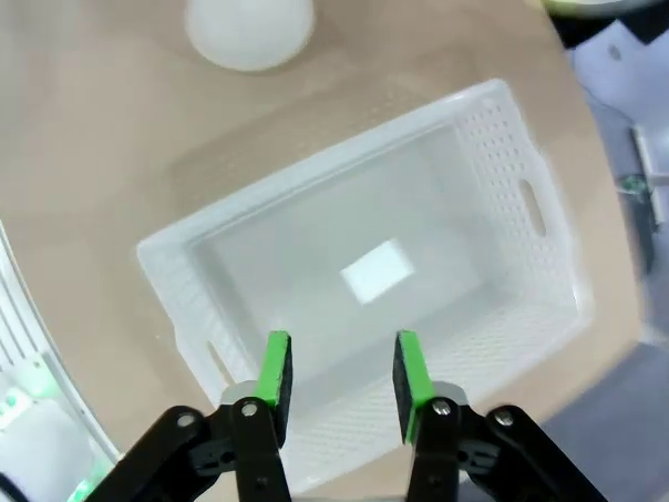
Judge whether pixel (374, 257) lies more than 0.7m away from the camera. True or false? false
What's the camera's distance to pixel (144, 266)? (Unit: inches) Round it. about 9in
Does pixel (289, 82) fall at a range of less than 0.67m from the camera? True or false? true
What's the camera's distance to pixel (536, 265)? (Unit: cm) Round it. about 33cm
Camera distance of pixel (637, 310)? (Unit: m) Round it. about 0.40m
